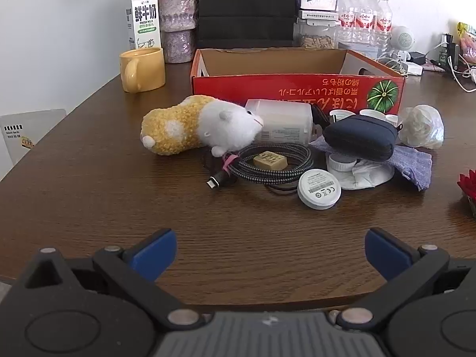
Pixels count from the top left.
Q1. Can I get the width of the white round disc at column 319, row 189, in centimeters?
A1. 4.0 centimeters or so.

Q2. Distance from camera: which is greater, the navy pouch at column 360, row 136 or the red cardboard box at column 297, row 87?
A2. The more distant is the red cardboard box.

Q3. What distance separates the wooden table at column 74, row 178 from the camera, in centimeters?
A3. That's 28.9 centimeters.

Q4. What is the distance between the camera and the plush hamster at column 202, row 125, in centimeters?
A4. Roughly 30.5 centimeters.

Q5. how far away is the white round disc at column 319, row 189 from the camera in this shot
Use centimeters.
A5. The camera is 26.7 centimeters from the white round disc at column 319, row 189.

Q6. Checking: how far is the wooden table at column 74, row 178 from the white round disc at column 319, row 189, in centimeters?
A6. I'd say 27.1 centimeters.

